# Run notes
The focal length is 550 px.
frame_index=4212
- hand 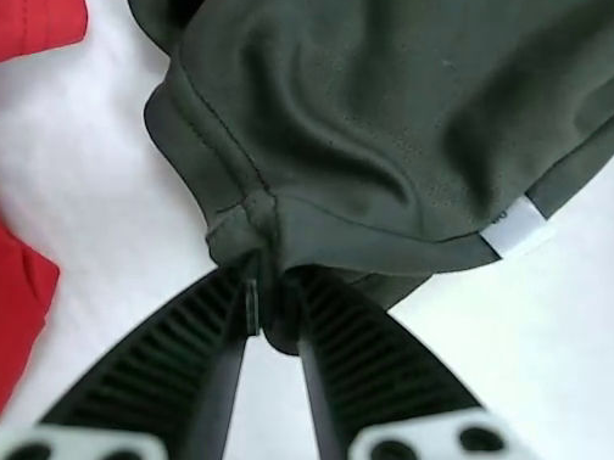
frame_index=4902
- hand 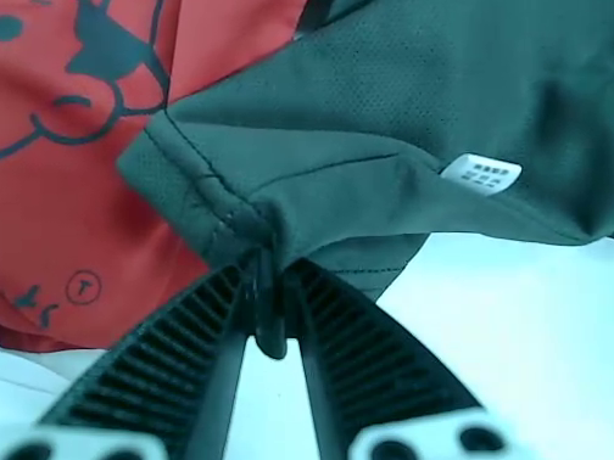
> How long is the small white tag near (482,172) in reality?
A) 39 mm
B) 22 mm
B
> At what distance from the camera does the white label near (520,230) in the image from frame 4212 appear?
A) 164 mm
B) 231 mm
A
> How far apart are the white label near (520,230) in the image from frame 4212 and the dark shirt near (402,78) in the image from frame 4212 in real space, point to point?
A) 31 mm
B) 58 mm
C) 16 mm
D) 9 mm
B
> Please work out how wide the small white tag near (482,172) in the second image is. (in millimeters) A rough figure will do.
11 mm.
